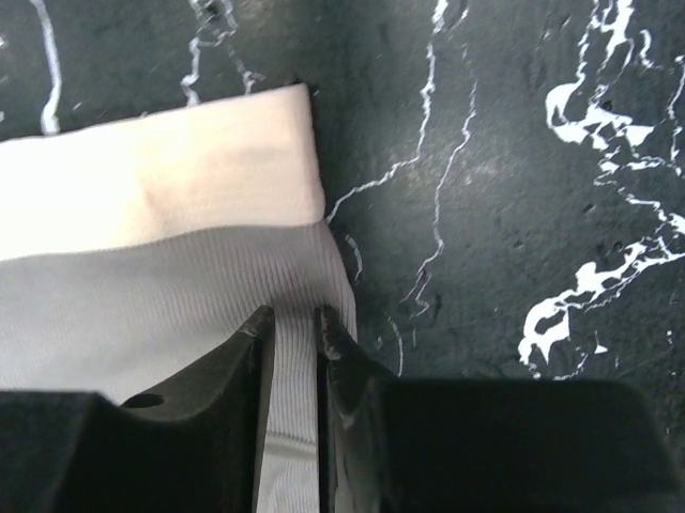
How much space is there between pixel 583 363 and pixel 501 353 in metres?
0.030

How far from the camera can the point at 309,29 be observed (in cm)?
11.8

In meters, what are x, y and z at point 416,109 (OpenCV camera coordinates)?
(0.020, -0.040, 0.127)

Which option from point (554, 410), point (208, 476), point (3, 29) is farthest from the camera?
point (3, 29)

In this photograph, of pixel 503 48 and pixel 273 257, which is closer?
pixel 503 48

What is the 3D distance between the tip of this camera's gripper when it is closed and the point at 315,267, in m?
0.017

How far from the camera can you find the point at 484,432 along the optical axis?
0.107ft

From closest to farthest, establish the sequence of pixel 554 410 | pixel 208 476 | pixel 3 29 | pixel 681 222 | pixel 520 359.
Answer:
pixel 554 410
pixel 208 476
pixel 3 29
pixel 681 222
pixel 520 359

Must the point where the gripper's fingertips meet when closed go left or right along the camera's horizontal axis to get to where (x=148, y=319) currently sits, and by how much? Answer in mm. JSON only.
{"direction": "left", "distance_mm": 51}

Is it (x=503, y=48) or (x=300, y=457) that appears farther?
(x=300, y=457)

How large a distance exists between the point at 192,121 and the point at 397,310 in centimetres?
8.8

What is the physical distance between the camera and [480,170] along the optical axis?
136 mm

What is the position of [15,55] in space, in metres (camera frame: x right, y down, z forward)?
(-0.088, -0.054, 0.119)

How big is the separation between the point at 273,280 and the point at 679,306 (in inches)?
5.26

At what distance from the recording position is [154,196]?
13.5cm

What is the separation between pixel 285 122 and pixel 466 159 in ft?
0.171

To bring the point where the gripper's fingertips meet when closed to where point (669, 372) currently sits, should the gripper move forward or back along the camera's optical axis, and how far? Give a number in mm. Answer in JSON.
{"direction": "forward", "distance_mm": 23}

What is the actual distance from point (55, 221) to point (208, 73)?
0.222 feet

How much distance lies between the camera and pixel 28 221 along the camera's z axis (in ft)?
0.454

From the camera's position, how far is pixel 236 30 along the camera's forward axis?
117 mm

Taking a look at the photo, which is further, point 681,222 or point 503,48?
point 681,222

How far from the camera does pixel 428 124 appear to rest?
0.129 metres

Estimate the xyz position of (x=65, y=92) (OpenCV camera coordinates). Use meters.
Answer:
(-0.076, -0.045, 0.123)

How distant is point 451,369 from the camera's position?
170 mm

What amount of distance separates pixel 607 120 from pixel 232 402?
0.396 ft

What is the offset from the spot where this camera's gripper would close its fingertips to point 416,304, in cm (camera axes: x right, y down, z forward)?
(4.1, -0.3, 0.8)

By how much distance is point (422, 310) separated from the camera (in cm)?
15.8
